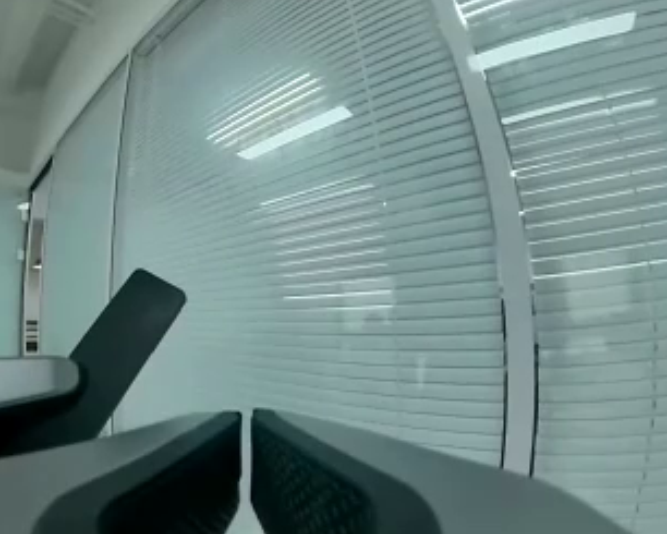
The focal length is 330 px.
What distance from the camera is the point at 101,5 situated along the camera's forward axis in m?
1.413

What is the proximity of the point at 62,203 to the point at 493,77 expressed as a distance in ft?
5.973

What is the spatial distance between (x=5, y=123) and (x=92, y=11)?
1383 mm

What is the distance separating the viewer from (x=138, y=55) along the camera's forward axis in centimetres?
100.4

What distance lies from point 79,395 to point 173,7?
50.60 inches

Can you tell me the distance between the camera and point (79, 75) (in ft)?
4.609

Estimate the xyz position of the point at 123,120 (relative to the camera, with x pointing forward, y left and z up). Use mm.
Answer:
(978, 748, 545)

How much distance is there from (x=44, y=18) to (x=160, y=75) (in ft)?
6.394

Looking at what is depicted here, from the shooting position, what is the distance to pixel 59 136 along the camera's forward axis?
1.470 metres

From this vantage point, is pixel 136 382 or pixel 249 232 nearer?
pixel 249 232

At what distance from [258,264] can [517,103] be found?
1.655 feet

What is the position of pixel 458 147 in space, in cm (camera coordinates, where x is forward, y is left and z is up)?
(46.1, -18.4, 16.9)

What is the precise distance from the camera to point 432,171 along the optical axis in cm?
47.9

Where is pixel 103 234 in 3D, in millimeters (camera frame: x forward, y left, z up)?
(963, 794, 114)

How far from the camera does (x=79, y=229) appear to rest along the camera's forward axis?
1107mm

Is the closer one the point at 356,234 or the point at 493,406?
the point at 493,406

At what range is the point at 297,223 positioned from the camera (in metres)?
0.590

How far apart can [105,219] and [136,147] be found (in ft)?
0.936

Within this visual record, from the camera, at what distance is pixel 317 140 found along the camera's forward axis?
1.913 feet

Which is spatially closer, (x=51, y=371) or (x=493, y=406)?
(x=51, y=371)

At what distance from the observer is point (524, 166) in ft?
1.332

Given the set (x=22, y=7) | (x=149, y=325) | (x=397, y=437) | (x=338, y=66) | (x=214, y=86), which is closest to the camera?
(x=149, y=325)

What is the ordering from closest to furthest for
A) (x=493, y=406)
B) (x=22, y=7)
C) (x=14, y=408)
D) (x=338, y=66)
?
1. (x=14, y=408)
2. (x=493, y=406)
3. (x=338, y=66)
4. (x=22, y=7)
